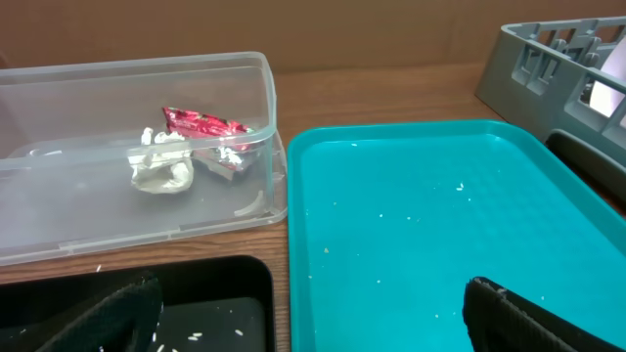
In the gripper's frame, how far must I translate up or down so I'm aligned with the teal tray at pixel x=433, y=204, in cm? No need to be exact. Down 9 cm.
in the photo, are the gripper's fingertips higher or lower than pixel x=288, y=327 Higher.
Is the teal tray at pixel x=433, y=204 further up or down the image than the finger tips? Up.
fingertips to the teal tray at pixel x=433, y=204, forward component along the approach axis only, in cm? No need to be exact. 20 cm.
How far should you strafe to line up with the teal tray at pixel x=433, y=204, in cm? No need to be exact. Right 12 cm.
